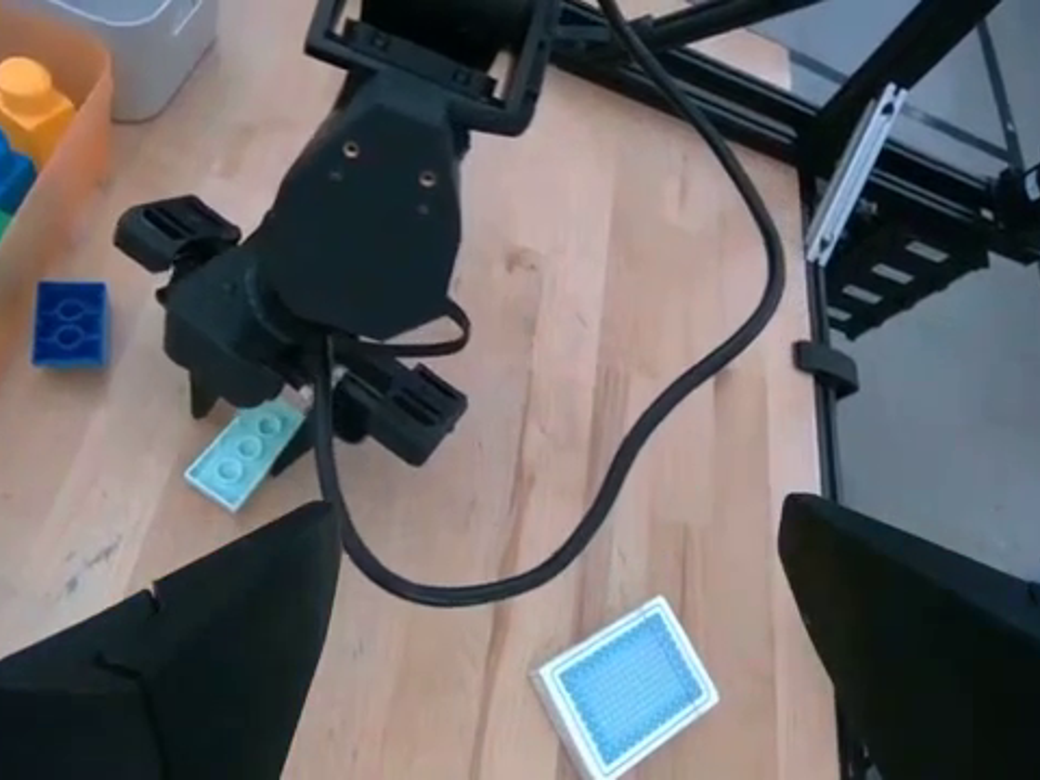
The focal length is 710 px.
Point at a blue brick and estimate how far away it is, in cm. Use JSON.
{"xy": [70, 326], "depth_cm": 35.9}
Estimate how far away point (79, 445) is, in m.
0.358
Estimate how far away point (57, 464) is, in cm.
35.1
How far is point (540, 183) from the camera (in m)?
0.540
